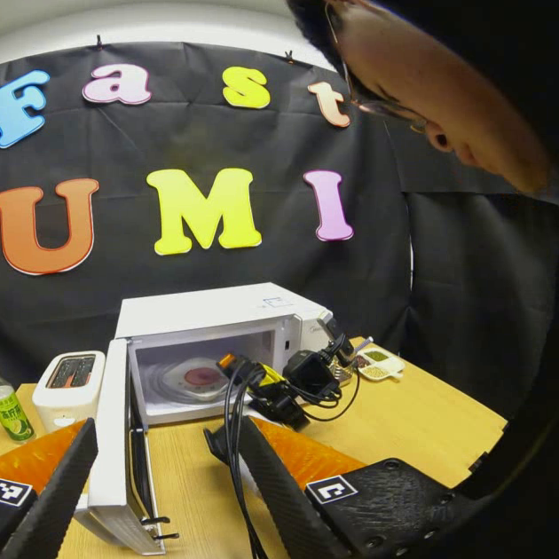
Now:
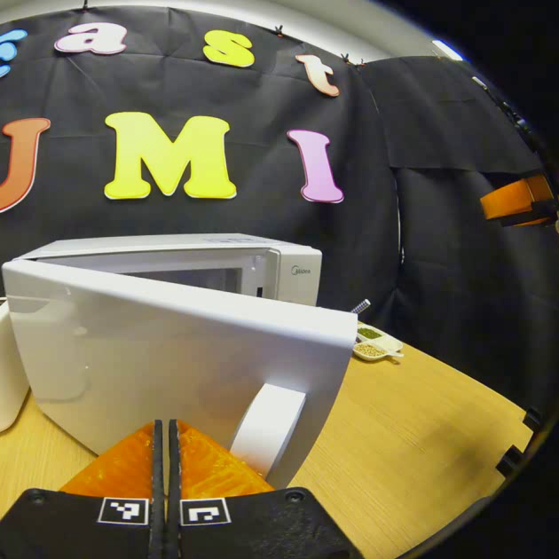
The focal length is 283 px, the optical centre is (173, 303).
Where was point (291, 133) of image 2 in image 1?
[307, 176]
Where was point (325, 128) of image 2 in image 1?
[337, 163]
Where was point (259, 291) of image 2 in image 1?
[287, 343]
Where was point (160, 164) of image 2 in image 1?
[197, 220]
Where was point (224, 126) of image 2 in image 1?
[248, 177]
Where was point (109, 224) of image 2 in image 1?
[160, 276]
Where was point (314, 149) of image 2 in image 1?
[327, 190]
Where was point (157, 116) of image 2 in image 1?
[190, 172]
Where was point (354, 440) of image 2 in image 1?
[353, 442]
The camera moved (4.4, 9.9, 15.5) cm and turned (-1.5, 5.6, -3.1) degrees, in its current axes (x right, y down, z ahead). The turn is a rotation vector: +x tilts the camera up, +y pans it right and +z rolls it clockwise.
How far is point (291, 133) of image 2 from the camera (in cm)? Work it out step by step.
In image 1: (307, 176)
Lens distortion: too large to triangulate
Estimated depth ≈ 65.9 cm
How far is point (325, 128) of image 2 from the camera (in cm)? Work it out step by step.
In image 1: (337, 163)
Lens distortion: too large to triangulate
Estimated depth ≈ 66.7 cm
